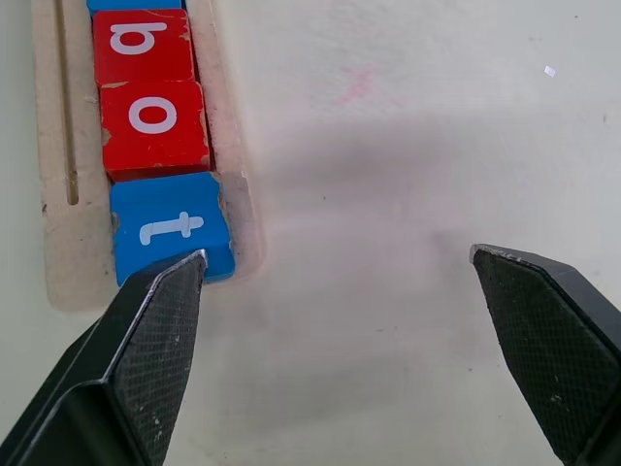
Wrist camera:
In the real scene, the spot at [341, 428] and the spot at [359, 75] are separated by 12.1 centimetres, point to point.
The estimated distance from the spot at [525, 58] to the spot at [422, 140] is 6.8 centimetres.
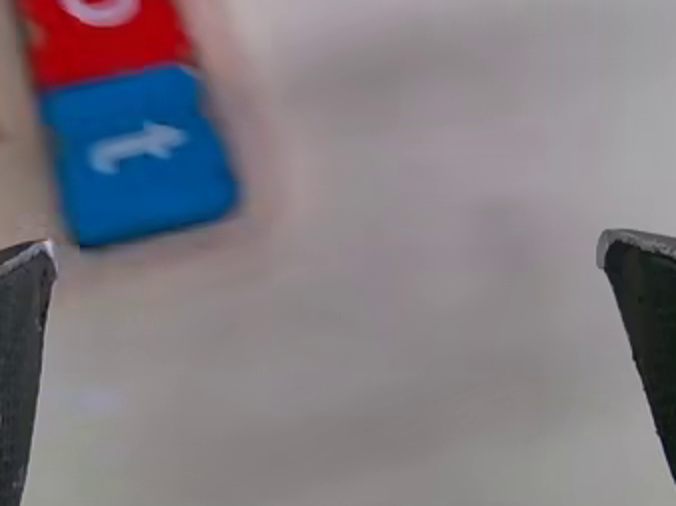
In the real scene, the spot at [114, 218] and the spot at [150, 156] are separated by 1.4 centimetres, point to point.
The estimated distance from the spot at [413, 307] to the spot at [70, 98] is 7.6 centimetres.
